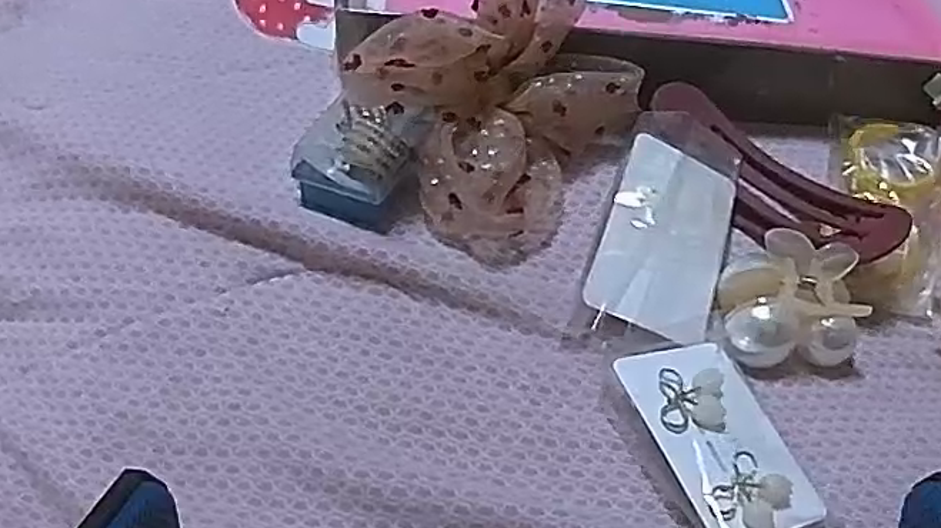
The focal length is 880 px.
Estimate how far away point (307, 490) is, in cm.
21.5
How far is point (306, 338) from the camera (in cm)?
24.6
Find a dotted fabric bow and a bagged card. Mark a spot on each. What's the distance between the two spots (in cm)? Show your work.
Dotted fabric bow: pixel (499, 114), depth ≈ 28.4 cm
Bagged card: pixel (663, 236), depth ≈ 27.6 cm
Gap across the image ≈ 6.5 cm
Depth gap = 28.4 - 27.6 = 0.8 cm
Distance = √(gap across the image² + depth gap²) = √(6.5² + 0.8²) = 6.5 cm
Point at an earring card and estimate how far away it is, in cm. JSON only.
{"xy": [720, 450], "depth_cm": 22.8}
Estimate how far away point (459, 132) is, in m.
0.277
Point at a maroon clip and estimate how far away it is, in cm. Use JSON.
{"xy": [806, 193], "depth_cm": 29.7}
